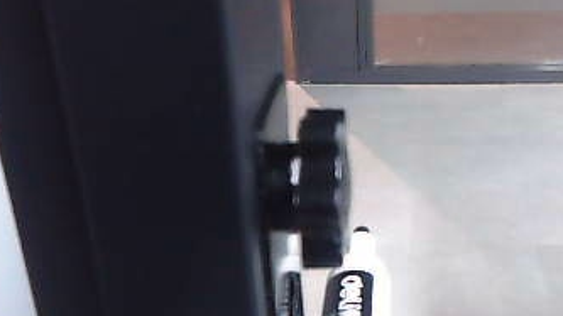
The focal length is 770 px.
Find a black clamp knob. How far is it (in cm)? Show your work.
Position in the image: (306, 173)
Edges: (307, 114), (307, 266)
Size in the image = 266 - 114 = 152 px
Actual size ~ 2.0 cm
Depth = focal length * actual size / size in the image = 770 * 2.0 / 152 = 10.1 cm
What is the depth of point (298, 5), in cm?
253.4
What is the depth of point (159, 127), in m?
0.09
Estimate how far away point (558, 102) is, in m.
2.53
